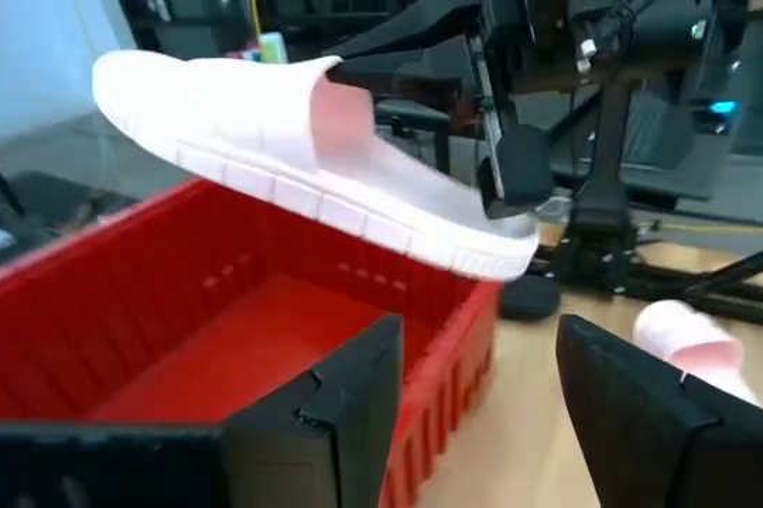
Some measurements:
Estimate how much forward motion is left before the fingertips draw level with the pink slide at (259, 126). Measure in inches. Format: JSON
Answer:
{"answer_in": 4.6}
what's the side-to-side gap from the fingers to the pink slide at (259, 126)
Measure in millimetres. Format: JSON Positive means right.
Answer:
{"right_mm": -93}
